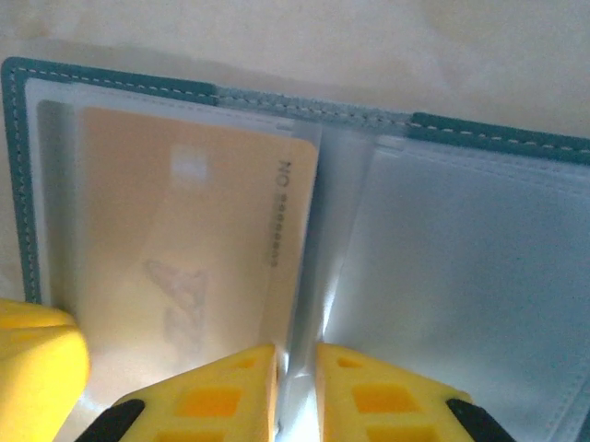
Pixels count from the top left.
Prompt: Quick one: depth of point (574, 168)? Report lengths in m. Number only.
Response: 0.071

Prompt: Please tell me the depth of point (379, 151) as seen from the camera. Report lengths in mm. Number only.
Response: 80

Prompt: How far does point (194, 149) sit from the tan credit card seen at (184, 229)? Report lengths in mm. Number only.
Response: 22

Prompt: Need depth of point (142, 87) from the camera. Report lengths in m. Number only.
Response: 0.091

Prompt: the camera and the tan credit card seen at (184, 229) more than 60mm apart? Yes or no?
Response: Yes

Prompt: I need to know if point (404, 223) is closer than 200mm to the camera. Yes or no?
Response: Yes

